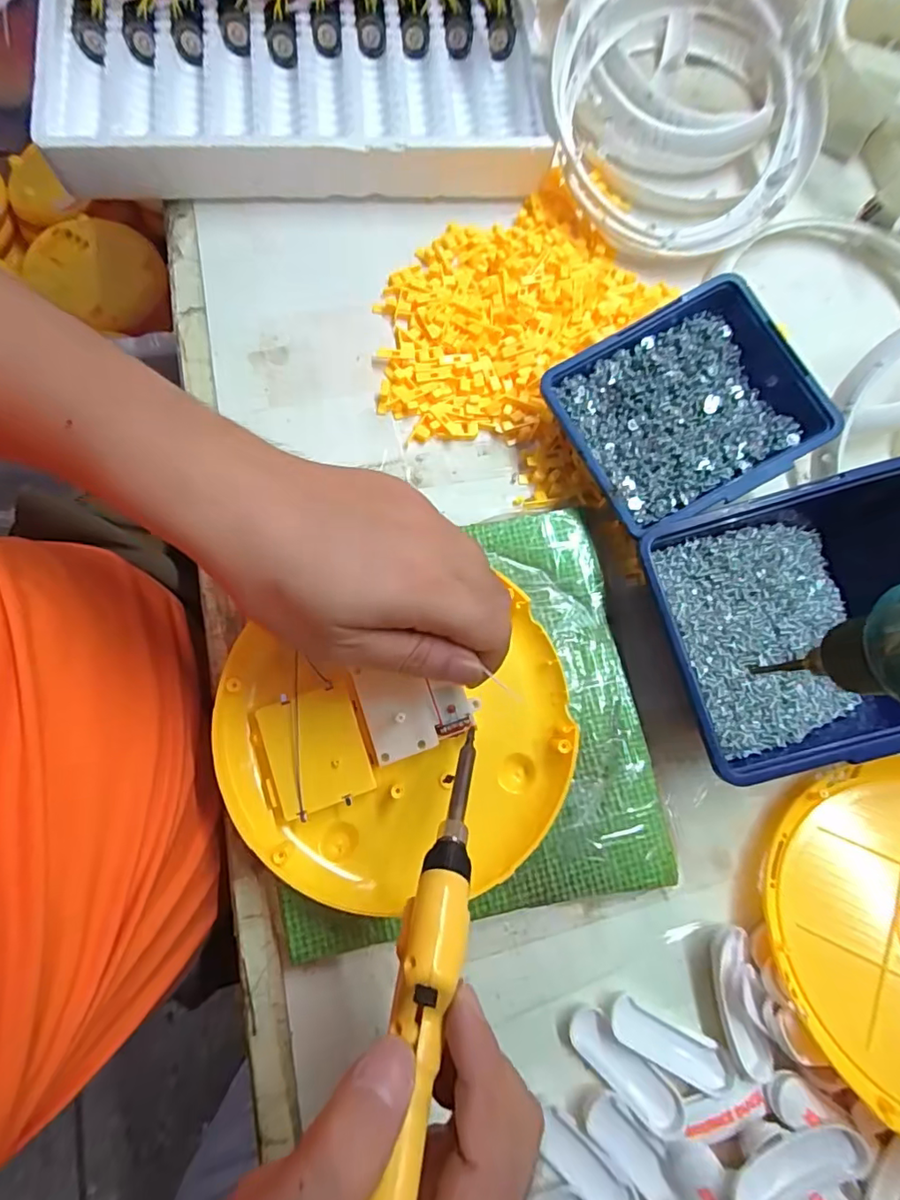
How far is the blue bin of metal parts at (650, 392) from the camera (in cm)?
32.3
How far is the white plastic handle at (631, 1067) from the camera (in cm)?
27.4
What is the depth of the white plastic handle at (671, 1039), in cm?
27.9
